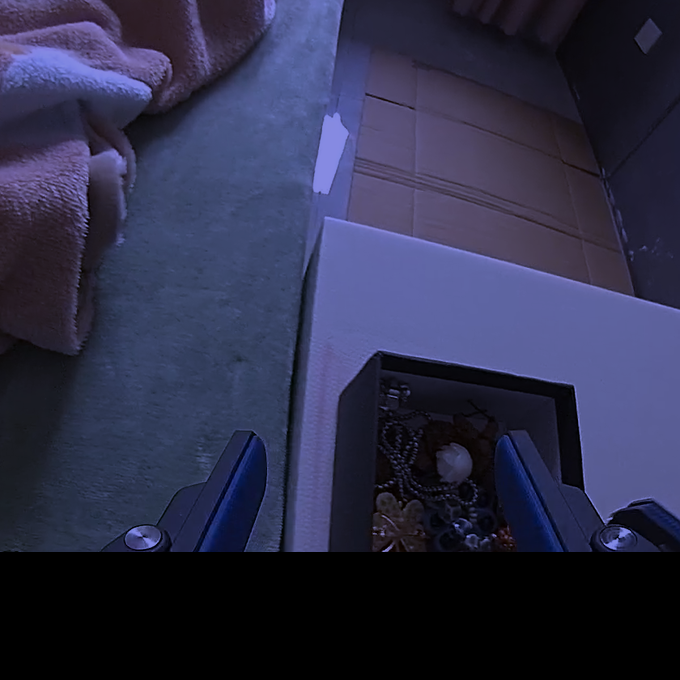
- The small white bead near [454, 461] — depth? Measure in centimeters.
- 19.6 centimeters.
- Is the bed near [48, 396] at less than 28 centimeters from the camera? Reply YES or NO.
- YES.
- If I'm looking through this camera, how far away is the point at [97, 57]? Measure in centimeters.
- 24.9 centimeters.
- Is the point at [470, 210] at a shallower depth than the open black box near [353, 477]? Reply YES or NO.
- NO.
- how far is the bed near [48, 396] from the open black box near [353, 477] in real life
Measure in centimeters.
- 14.7 centimeters.
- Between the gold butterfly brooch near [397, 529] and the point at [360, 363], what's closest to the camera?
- The gold butterfly brooch near [397, 529].
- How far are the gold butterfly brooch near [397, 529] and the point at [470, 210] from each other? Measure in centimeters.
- 85.8 centimeters.
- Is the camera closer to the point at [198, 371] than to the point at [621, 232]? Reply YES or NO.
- YES.
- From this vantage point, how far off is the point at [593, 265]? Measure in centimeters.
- 99.7 centimeters.
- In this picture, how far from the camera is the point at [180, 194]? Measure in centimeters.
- 28.3 centimeters.
